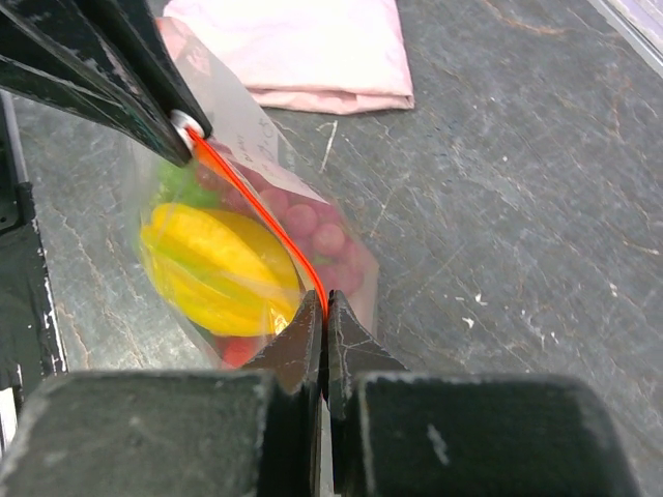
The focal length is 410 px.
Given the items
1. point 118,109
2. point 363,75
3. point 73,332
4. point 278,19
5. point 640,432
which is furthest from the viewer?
point 278,19

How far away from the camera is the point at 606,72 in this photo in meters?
0.465

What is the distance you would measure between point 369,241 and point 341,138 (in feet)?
0.407

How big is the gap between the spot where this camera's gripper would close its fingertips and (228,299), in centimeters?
7.4

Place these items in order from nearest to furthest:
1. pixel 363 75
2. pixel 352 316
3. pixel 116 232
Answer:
pixel 352 316
pixel 116 232
pixel 363 75

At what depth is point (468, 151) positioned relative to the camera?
43.1 centimetres

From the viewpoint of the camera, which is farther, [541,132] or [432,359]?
[541,132]

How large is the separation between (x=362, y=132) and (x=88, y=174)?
298 millimetres

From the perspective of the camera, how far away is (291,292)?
199 mm

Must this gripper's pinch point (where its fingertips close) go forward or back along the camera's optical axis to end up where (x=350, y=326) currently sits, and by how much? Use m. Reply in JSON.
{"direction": "back", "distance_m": 0.044}

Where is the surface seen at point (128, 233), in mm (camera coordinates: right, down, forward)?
(-204, -17, 405)

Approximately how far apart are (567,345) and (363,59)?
0.354 metres

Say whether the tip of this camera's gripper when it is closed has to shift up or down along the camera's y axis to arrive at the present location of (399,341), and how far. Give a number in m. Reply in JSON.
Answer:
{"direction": "down", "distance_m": 0.065}

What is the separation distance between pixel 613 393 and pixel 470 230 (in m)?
0.186

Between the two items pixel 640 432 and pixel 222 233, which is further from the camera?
pixel 640 432

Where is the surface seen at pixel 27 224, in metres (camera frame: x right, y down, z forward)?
(-0.311, -0.026, 0.410)

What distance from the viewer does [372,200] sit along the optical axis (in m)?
0.413

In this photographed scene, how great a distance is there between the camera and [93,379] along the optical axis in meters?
0.034

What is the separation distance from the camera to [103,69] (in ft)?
0.418

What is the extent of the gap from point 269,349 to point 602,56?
1.864ft

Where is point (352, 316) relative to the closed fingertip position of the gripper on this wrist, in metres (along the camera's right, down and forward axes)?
(0.008, 0.002, -0.034)

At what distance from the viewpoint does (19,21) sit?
106 mm

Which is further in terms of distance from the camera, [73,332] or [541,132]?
[541,132]

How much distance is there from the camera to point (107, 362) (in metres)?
0.361

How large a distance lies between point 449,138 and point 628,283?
8.82 inches

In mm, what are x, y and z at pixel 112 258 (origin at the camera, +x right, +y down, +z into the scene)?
(-216, 8, 396)

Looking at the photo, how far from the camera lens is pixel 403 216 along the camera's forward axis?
406 millimetres
